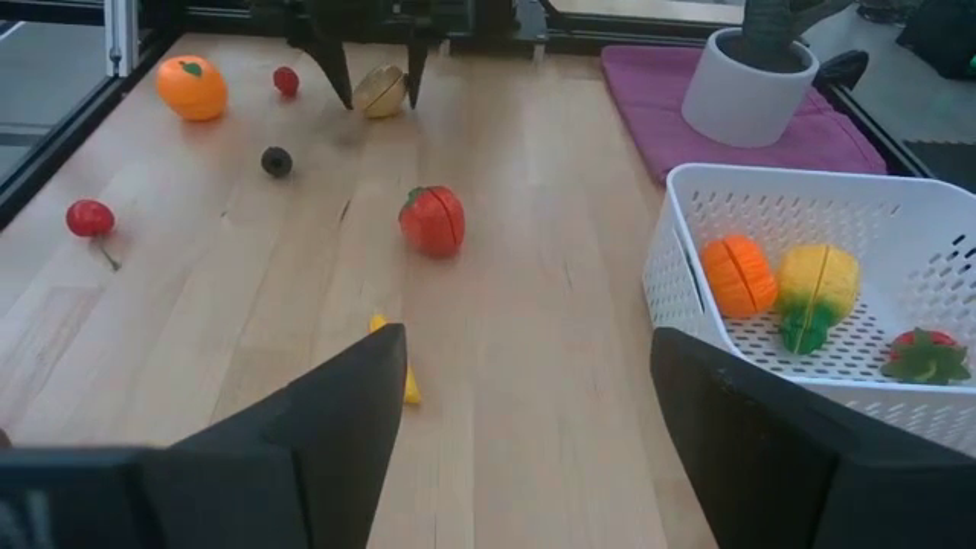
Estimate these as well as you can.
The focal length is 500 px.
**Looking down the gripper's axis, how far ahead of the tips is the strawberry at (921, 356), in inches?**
6.5

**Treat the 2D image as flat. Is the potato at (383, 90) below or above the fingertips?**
above

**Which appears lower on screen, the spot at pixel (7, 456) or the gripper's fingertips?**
the spot at pixel (7, 456)

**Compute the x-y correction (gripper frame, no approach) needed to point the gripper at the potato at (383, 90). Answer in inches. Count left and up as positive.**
4.1, 2.0

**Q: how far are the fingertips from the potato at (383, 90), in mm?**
397

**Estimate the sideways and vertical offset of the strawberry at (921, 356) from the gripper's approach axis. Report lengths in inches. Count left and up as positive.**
-9.9, -3.8

